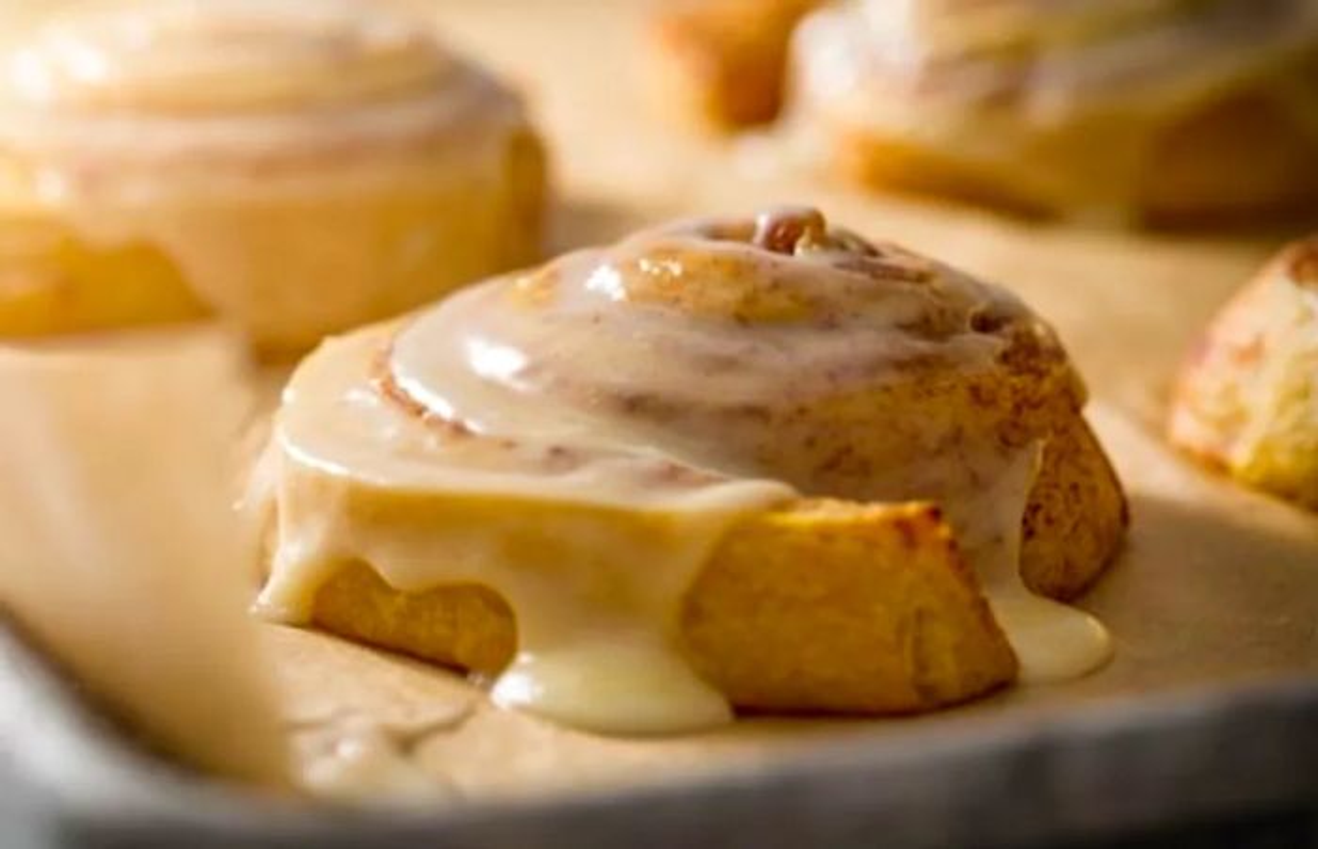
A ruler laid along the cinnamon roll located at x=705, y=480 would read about 4 in.
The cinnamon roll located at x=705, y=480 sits 16 in from the camera.
